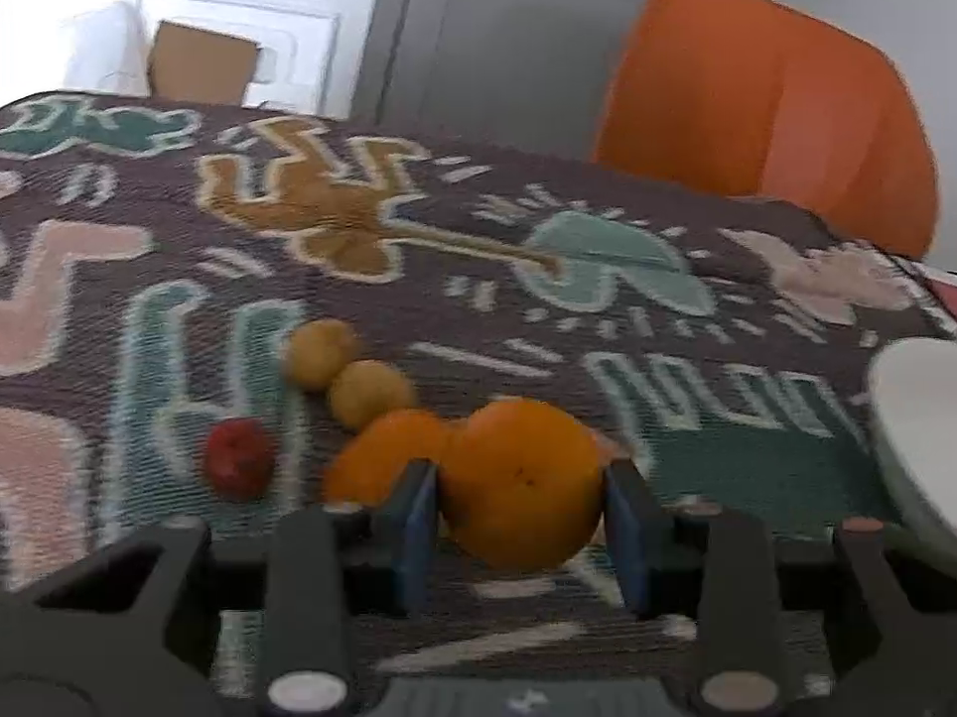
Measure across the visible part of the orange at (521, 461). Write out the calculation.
True size ≈ 3.2 cm
Edges: (521, 400), (521, 570)
Apparent size = 570 - 400 = 170 px
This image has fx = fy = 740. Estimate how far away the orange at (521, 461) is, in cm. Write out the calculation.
Depth = focal length · true size / apparent size = 740 · 3.2 / 170 = 13.9 cm
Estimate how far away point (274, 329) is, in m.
0.279
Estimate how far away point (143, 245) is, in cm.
30.0
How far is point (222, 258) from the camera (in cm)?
30.9
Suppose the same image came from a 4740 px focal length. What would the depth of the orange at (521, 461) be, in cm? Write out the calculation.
Depth = focal length · true size / apparent size = 4740 · 3.2 / 170 = 89.2 cm
